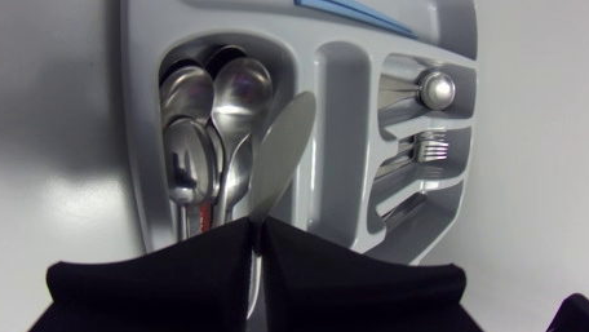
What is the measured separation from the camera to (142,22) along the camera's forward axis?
0.254ft

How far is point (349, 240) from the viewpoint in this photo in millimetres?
183

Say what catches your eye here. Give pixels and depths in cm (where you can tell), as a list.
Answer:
- knife [282, 150]
- thin blue stick [346, 3]: 18.0 cm

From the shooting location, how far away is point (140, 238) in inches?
5.04

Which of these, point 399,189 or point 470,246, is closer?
point 399,189

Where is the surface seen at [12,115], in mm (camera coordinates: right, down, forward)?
(-110, -18, 74)

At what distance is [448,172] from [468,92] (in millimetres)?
98

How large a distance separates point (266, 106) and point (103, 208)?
8.9 centimetres

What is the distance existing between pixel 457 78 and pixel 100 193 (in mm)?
361

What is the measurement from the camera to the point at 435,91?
11.42 inches

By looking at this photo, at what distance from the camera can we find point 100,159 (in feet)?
0.349

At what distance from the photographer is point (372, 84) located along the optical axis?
0.150 m

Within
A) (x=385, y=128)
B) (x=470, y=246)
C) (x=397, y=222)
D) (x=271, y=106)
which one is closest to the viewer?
(x=271, y=106)

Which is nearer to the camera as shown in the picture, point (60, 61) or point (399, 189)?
point (60, 61)

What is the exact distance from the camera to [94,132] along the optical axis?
0.102 meters

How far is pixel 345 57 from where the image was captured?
150mm

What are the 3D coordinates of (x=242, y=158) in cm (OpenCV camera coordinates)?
(-2.4, -0.4, 13.6)

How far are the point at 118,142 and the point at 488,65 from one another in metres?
0.564
